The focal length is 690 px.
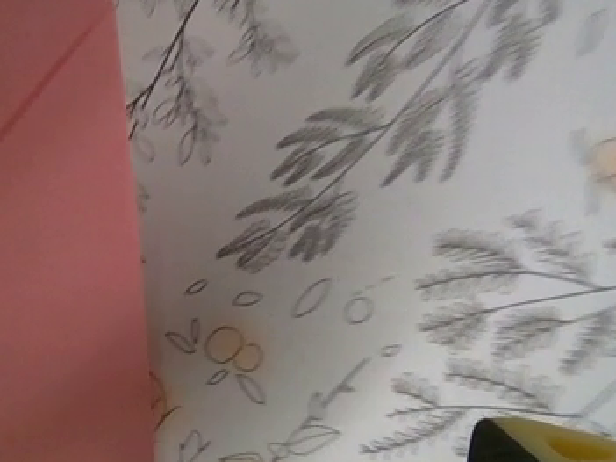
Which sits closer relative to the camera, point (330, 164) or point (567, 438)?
point (567, 438)

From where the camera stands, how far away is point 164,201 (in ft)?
0.517

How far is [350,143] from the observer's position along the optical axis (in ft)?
0.532

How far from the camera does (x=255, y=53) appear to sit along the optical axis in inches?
6.25

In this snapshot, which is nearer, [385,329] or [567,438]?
[567,438]

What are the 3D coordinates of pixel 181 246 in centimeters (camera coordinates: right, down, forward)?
(-3.0, 0.4, 15.8)

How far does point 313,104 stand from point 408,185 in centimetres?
2.9

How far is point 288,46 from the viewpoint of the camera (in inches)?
6.29

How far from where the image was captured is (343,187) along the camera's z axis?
16.2cm

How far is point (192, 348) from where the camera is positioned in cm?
15.9

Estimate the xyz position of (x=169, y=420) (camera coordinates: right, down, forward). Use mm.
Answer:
(-33, 44, 159)

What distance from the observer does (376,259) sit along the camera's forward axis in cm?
16.4

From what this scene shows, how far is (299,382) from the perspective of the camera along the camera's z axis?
16.2 centimetres

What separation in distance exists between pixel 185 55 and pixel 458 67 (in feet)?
0.211

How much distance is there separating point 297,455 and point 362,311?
0.037 meters

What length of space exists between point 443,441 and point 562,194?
0.064 metres

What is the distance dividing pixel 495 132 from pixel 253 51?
60mm

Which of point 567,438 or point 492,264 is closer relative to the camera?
point 567,438

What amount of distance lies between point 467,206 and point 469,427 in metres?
0.052

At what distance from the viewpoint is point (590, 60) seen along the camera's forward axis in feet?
0.550

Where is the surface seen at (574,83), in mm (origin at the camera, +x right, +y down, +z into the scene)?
(62, -35, 168)
